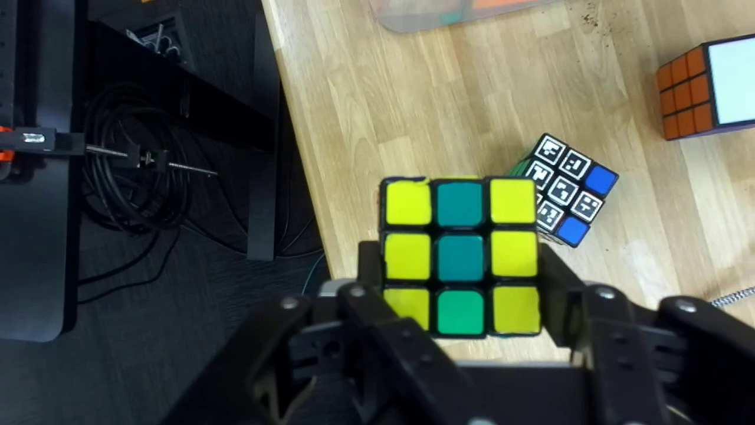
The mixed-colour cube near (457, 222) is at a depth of 154mm.
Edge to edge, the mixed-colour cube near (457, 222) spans 54mm.
